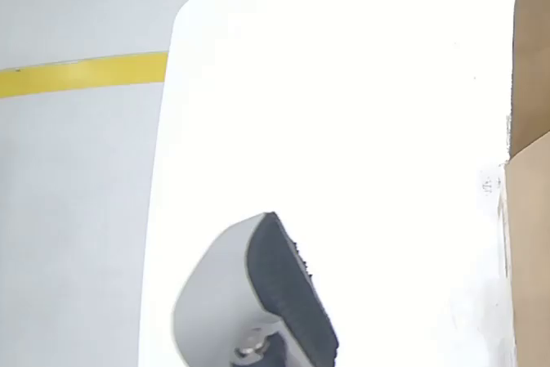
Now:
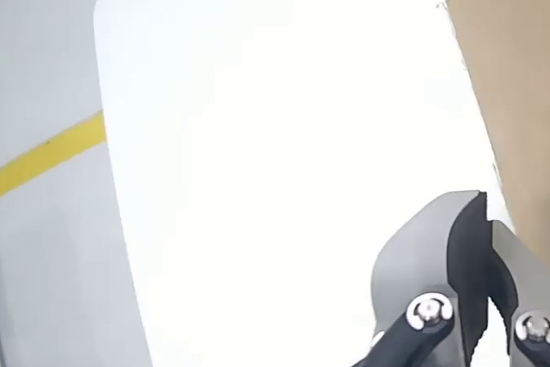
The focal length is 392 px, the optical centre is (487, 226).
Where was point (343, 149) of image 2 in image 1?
[373, 201]
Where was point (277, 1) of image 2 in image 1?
[350, 73]
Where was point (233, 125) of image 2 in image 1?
[284, 154]
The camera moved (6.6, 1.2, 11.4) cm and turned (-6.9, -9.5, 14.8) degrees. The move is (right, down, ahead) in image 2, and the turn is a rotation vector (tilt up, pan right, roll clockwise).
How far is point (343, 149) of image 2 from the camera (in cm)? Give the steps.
In image 1: (373, 201)
Lens distortion: small
Corrected for the turn = (373, 201) rotated by (6.9, 9.5, -14.8) degrees = (431, 176)
Disparity in x = 431 - 343 = 88 px
Pixels from centre = 431 - 487 = -56 px
Depth = (focal length × move right - pixels from centre × move ahead) / disparity = (392 × 6.6 - (-56) × 11.4) / 88 = (2587.2 - (-638.4)) / 88 = 3225.6 / 88 = 36.7 cm
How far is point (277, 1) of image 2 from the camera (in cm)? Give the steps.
In image 1: (350, 73)
Lens distortion: too large to triangulate
Estimated depth ≈ 37.8 cm
